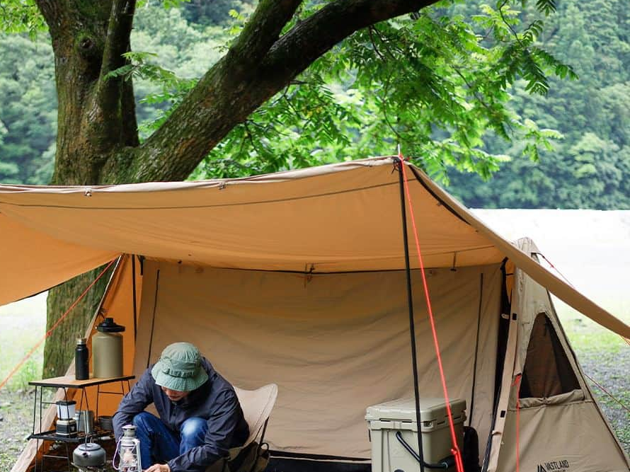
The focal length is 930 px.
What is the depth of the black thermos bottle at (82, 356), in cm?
556.2
